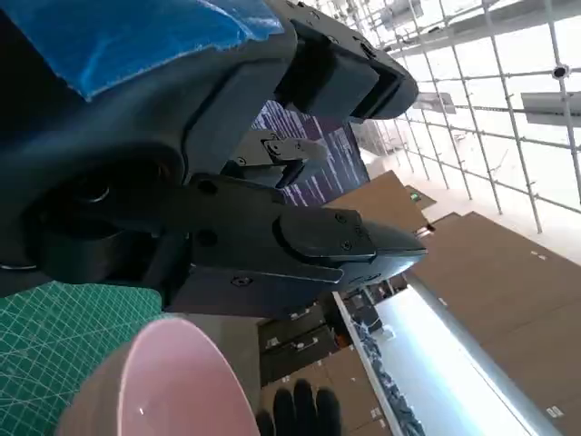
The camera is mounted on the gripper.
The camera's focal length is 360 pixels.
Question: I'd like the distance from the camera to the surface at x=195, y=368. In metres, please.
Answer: Around 0.34 m

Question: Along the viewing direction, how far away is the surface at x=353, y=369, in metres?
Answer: Around 2.35 m

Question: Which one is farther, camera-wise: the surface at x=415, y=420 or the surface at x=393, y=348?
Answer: The surface at x=393, y=348

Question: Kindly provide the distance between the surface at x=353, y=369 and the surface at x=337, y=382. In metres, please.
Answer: Around 0.14 m

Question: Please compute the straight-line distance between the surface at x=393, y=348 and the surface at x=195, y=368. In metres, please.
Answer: Around 2.58 m

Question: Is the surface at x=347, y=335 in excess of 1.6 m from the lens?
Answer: Yes

